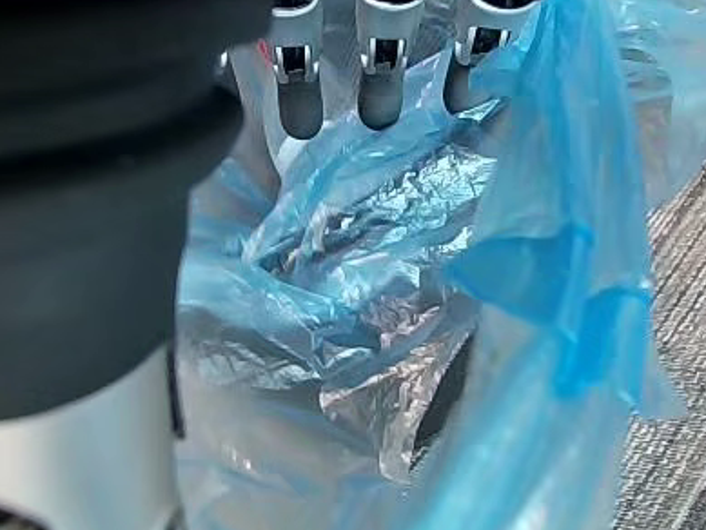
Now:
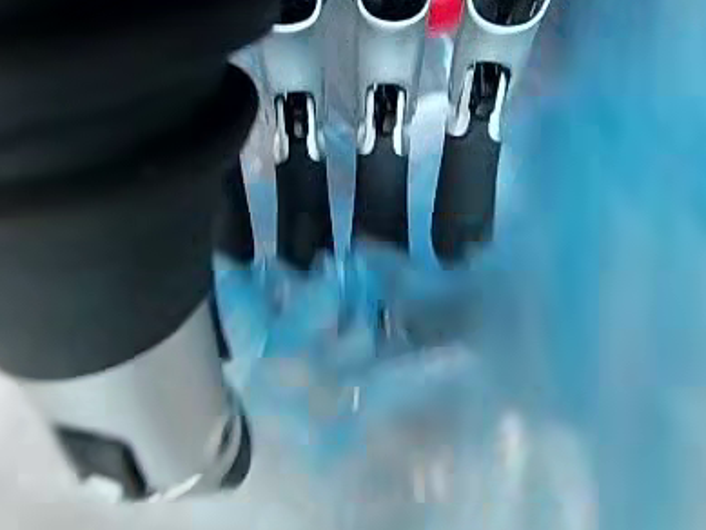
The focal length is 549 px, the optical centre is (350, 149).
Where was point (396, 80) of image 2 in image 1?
moved
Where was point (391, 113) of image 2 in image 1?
moved
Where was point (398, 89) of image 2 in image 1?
moved
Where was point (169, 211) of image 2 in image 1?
on the gripper
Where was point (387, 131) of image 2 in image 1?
moved
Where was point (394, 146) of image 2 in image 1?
moved
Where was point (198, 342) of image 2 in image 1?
on the gripper
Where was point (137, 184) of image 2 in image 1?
on the gripper
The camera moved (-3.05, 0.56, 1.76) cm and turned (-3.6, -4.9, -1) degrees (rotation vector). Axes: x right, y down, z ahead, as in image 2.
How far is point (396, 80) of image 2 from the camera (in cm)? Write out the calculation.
Match in image 1: it moved, so can't triangulate
Estimated depth ≈ 13.9 cm
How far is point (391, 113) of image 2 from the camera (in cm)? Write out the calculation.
Match in image 1: it moved, so can't triangulate
Estimated depth ≈ 14.5 cm
